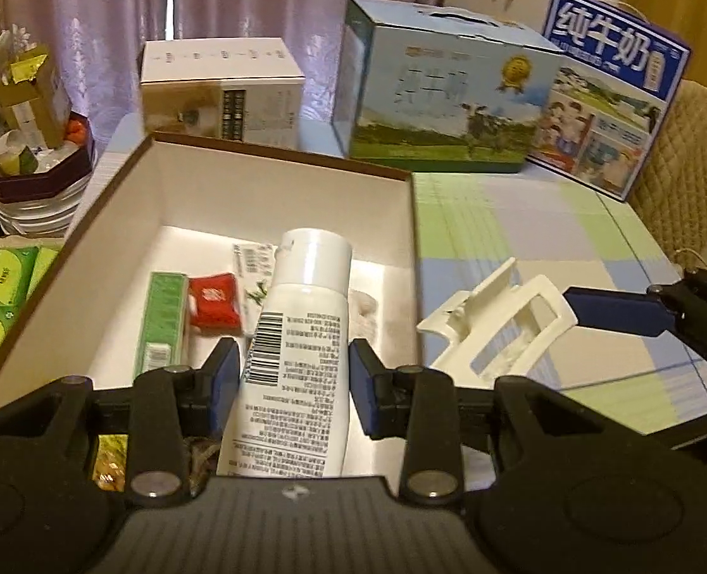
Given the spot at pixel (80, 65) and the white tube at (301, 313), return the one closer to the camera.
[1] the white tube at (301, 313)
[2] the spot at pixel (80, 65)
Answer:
1
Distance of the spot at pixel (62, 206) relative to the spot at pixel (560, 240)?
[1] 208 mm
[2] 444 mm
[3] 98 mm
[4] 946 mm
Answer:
4
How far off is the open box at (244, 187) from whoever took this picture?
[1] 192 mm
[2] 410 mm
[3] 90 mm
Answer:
2
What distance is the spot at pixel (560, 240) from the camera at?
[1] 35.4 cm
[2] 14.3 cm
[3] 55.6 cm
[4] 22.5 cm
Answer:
3
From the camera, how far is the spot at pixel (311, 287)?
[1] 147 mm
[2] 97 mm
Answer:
1
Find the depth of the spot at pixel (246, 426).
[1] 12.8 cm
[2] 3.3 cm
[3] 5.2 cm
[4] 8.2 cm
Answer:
1
